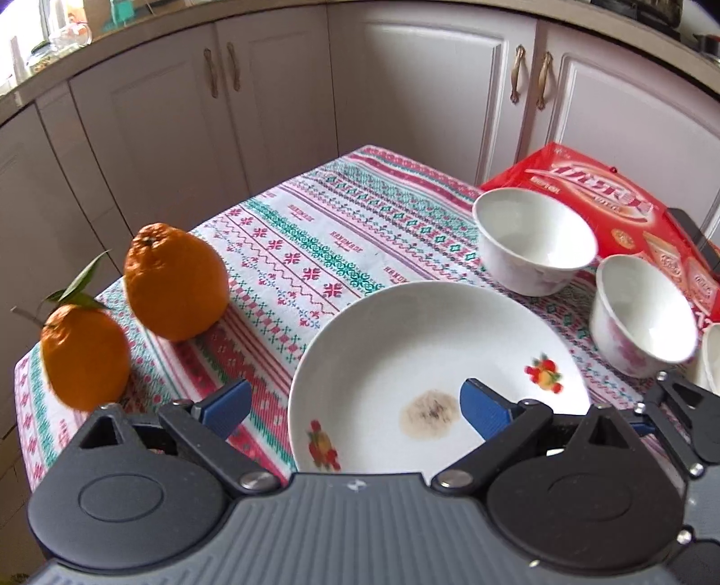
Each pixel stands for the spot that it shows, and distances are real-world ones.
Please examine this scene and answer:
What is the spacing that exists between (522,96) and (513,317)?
64.0cm

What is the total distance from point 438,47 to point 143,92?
0.710 meters

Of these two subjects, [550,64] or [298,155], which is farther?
[298,155]

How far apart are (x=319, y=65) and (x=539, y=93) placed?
66.2cm

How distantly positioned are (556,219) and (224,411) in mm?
305

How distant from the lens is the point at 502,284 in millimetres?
260

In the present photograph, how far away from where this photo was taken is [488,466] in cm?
6.5

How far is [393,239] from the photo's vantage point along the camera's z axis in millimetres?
313

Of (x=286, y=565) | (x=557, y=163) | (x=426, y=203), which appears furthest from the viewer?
(x=557, y=163)

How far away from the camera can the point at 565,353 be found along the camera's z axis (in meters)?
0.188

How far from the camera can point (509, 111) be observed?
622 millimetres

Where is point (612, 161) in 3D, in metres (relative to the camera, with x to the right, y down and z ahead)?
(0.552, -0.305, 0.518)

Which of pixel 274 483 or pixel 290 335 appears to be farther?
pixel 290 335

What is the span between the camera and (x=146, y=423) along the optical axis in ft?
0.268

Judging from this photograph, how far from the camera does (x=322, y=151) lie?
108.6 centimetres

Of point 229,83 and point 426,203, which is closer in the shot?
point 426,203

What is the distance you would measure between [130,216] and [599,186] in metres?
1.013

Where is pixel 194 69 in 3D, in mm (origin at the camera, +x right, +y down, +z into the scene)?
(-396, -570, 603)

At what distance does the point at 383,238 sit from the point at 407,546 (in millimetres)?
289

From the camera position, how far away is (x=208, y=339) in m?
0.244

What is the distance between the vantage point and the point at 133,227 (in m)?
0.723

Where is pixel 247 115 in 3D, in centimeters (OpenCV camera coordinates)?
(-30.5, -52.4, 79.9)

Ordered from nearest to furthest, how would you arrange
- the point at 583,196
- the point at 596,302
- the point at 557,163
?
the point at 596,302 < the point at 583,196 < the point at 557,163
